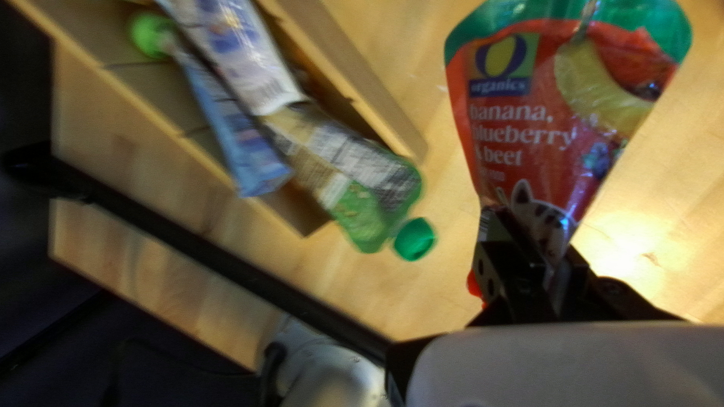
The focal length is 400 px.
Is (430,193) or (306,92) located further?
(430,193)

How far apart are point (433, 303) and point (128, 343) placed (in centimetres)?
70.2

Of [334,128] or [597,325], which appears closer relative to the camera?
[597,325]

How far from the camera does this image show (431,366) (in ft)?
0.247

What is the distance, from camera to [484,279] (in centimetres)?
14.5

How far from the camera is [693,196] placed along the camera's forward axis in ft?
0.955

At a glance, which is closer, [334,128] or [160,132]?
[334,128]

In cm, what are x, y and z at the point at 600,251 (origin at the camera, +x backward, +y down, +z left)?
(-32.6, 3.3, -19.8)

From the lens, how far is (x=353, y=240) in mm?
305

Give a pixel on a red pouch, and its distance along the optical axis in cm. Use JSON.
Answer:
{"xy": [520, 128], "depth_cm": 12.8}

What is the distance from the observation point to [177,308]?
49.6 cm

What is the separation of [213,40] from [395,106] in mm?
137

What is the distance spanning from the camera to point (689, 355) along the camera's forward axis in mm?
74

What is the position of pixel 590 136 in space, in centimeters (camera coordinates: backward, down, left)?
(-12.0, -2.3, -7.0)

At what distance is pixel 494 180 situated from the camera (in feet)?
0.455

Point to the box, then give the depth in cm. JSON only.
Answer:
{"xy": [377, 105], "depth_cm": 27.3}

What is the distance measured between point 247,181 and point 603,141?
0.737 feet

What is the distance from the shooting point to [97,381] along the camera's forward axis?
28.35 inches

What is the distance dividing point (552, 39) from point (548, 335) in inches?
3.51
